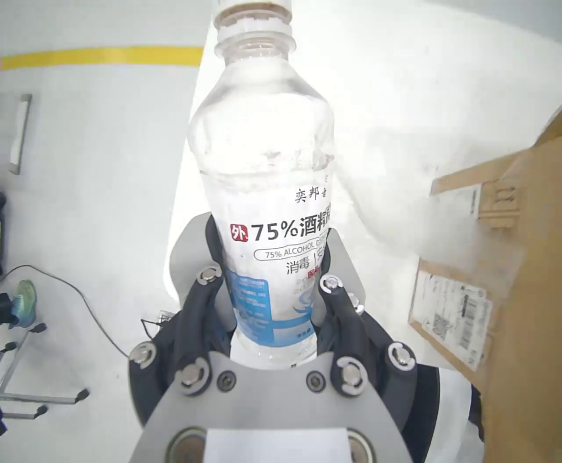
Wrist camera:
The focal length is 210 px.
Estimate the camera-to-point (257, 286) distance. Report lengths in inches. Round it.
4 inches
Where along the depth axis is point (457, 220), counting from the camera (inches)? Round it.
10 inches
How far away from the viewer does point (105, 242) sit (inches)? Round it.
43 inches
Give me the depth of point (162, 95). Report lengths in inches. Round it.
40 inches
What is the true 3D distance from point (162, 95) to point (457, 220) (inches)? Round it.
50 inches
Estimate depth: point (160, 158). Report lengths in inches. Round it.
41 inches
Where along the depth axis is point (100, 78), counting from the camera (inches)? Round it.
41 inches
